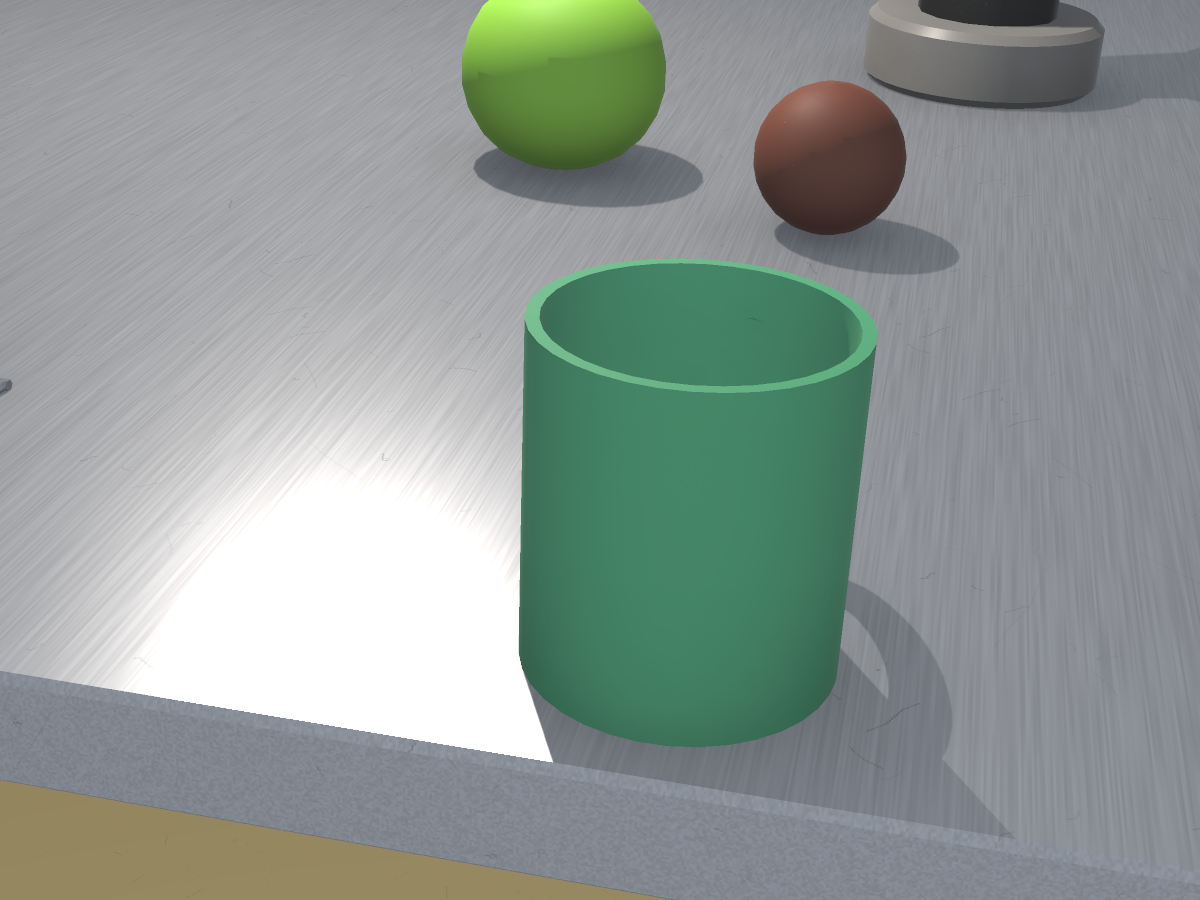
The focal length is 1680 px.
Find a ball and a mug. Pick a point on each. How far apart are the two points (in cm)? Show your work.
Ball: at (829, 157), depth ≈ 60.1 cm
Mug: at (689, 496), depth ≈ 32.0 cm
Offset across the image ≈ 13.1 cm
Depth offset = 60.1 - 32.0 = 28.1 cm
Distance = √(offset across the image² + depth offset²) = √(13.1² + 28.1²) = 31.0 cm
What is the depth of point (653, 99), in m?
0.68
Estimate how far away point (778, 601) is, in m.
0.34
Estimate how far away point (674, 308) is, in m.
0.38
